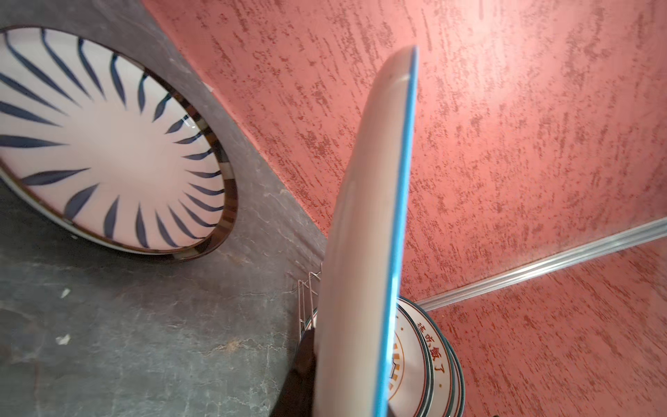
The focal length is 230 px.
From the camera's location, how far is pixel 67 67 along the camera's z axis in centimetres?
20.2

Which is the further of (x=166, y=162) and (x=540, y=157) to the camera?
(x=540, y=157)

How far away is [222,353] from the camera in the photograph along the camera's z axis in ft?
0.84

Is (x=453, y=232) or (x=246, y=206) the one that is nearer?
(x=246, y=206)

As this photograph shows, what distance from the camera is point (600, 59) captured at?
43.9 cm

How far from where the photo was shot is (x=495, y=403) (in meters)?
0.69

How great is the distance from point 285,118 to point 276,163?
0.11m

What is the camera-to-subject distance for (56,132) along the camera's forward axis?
18.4 cm

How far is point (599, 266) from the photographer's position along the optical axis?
2.506 feet

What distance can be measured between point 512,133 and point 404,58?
0.58m

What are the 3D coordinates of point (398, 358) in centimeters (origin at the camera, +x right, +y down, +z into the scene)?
(9.3, 19.4, 32.1)

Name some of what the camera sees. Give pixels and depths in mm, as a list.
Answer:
- striped plate (108,144): 216 mm

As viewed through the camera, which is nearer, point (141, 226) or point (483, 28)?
point (141, 226)

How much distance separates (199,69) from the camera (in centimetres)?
43.7

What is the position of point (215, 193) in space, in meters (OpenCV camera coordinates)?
(-0.151, -0.017, 0.307)

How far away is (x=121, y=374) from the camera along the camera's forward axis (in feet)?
0.58

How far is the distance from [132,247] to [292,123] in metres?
0.38

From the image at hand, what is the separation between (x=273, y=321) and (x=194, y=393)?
0.446ft
